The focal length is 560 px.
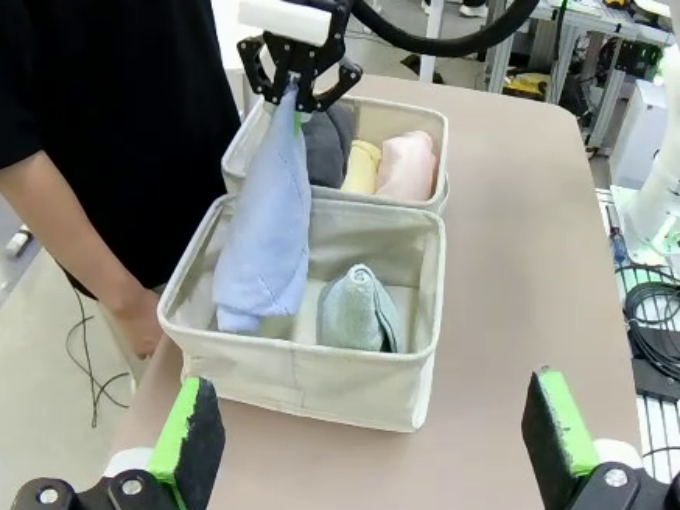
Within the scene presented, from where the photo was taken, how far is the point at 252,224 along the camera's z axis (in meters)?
0.550

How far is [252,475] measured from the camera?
21.82 inches

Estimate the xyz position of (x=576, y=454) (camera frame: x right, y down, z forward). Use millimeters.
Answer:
(49, 42, 106)

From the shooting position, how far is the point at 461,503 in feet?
1.766

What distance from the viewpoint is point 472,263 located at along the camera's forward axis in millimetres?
783

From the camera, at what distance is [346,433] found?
0.595 m

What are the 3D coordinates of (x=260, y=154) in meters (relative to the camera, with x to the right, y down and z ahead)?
(-0.081, -0.102, 0.562)

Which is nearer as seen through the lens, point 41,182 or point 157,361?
point 41,182

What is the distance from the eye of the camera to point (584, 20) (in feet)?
6.593

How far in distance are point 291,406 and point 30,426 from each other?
1.278 metres

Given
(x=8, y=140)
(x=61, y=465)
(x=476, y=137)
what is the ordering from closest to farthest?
1. (x=8, y=140)
2. (x=476, y=137)
3. (x=61, y=465)

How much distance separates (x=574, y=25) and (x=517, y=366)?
189.7 cm

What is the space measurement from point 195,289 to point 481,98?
0.755 m

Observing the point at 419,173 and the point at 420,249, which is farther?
the point at 419,173

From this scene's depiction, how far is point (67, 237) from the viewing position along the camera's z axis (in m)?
0.606

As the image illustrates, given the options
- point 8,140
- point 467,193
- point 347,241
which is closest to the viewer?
point 8,140

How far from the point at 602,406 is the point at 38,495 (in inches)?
26.18

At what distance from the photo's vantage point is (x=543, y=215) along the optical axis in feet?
2.829

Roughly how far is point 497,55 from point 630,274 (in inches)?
62.71

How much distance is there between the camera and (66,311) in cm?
177.8

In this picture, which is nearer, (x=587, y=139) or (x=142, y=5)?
(x=142, y=5)

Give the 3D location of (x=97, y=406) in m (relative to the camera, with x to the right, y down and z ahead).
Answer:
(-0.723, 0.454, 1.532)

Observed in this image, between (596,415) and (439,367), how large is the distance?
204mm
